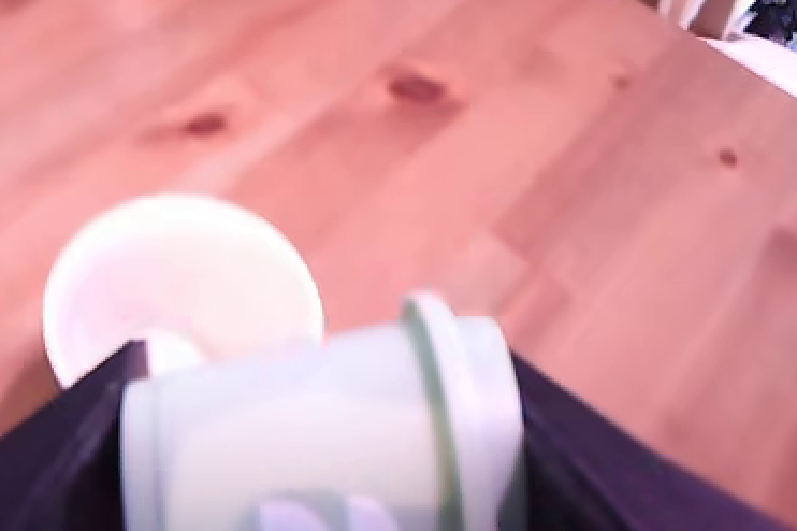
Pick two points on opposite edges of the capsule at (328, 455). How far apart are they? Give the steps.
Real size ~ 4.2 cm
Edge pixels: (121, 455), (520, 455)
Size in pixels = 520 - 121 = 399 px
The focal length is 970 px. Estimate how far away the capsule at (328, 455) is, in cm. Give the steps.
Distance from the camera = focal length * real size / size in pixels = 970 * 4.2 / 399 = 10.2 cm
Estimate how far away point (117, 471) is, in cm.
11.1
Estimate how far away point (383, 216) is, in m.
0.420
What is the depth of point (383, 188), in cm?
43.0
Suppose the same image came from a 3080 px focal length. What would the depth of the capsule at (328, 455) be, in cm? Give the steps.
Distance from the camera = focal length * real size / size in pixels = 3080 * 4.2 / 399 = 32.4 cm
